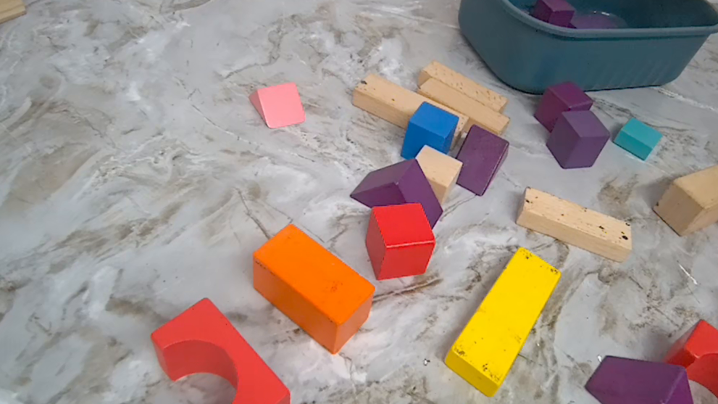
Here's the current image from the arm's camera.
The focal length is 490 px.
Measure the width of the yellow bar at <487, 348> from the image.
2.9 centimeters.

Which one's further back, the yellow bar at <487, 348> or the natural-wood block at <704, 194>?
The natural-wood block.

